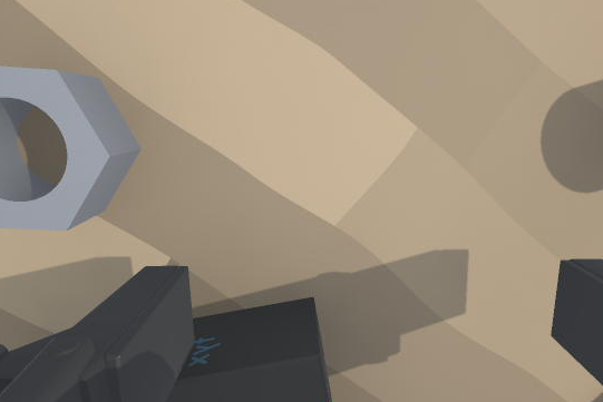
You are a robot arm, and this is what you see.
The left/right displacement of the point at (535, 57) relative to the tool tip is 5 cm right.
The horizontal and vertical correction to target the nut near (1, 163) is 10 cm left and 4 cm up.
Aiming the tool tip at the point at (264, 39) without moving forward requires 3 cm left and 7 cm up.
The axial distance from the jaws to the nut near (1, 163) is 1 cm.
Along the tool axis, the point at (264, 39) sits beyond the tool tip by 2 cm.
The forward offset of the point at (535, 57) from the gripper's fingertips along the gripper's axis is 3 cm.
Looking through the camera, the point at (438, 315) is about 13 cm away.
